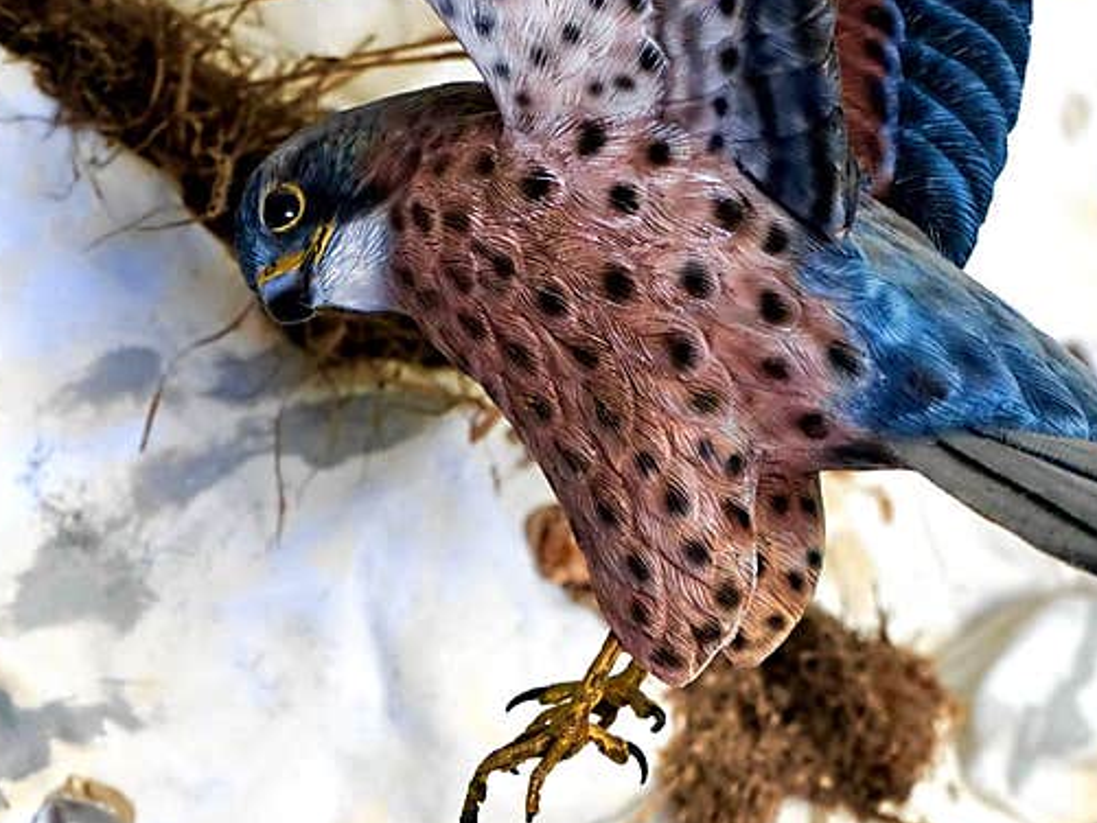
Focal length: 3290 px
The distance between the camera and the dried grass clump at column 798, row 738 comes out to 0.811 m.
